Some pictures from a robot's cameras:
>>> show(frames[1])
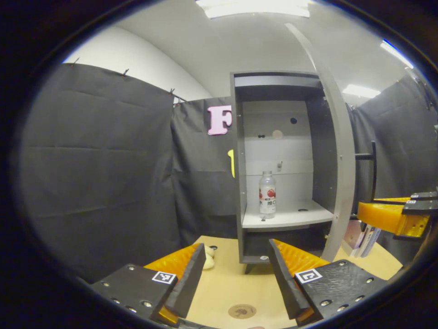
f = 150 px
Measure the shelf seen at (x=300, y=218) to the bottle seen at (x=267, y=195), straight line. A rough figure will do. 18 cm
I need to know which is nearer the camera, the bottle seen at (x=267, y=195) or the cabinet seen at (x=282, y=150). The bottle
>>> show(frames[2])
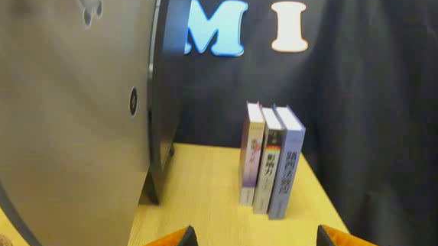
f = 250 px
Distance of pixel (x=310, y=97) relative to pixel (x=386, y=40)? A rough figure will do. 43 cm
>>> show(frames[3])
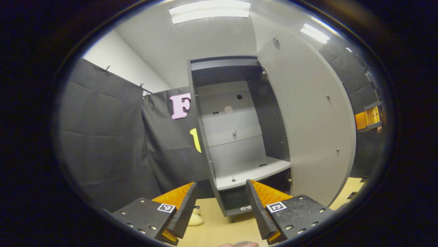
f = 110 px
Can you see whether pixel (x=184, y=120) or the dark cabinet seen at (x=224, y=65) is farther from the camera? Pixel (x=184, y=120)
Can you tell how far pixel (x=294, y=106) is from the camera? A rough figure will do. 34 cm
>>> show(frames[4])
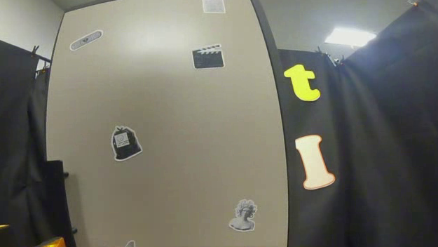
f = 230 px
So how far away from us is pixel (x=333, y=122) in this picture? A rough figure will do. 102 cm
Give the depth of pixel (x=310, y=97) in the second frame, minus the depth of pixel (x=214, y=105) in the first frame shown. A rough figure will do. -27 cm
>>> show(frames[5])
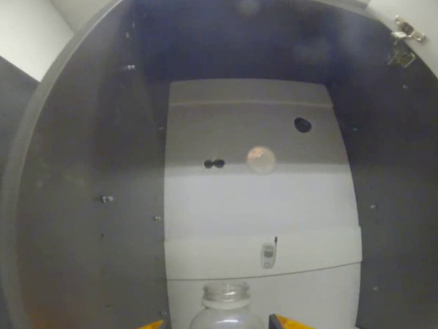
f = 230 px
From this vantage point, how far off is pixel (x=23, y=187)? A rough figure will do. 8 cm
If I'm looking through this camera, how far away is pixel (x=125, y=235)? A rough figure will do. 20 cm
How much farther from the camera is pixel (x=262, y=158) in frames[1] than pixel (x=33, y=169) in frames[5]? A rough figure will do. 64 cm
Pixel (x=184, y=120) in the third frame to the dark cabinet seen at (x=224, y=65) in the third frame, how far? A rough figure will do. 77 cm
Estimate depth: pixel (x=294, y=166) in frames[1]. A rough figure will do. 69 cm
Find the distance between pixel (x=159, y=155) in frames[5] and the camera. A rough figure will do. 36 cm
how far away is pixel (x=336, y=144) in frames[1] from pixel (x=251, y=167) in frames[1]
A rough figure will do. 44 cm
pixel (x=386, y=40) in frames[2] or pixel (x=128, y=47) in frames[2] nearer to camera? Pixel (x=128, y=47) in frames[2]
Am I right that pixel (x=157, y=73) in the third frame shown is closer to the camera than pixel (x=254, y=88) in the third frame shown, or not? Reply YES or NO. NO
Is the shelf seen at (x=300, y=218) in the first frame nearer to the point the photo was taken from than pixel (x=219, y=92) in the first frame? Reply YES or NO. YES
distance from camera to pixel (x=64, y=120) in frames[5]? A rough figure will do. 12 cm
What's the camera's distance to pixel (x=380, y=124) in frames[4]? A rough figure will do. 88 cm
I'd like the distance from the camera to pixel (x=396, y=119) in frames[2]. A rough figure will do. 69 cm
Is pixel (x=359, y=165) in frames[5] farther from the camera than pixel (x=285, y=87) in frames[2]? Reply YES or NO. NO
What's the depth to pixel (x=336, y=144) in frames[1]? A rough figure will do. 38 cm
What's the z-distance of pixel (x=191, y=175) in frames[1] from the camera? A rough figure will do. 116 cm
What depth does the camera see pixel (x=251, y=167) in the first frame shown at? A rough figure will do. 74 cm
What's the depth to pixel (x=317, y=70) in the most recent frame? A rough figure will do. 43 cm
